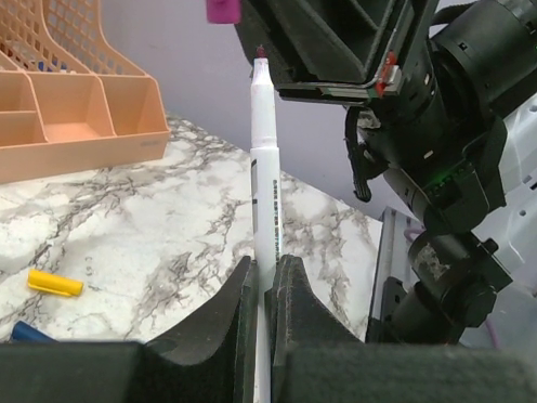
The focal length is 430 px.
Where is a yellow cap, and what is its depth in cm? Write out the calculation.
Pixel: (41, 281)
Edges: (29, 278), (81, 291)
Size in the image = √((81 - 29)² + (291 - 278)²) = 54 px
Actual size ≈ 4.0 cm
Depth = focal length × actual size / size in the image = 430 × 4.0 / 54 = 31.9 cm
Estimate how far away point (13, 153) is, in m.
0.40
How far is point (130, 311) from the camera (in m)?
0.36
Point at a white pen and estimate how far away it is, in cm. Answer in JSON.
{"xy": [265, 165], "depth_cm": 14.0}
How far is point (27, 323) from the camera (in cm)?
31.0
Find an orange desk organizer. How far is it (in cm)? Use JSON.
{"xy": [41, 100], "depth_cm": 45.8}
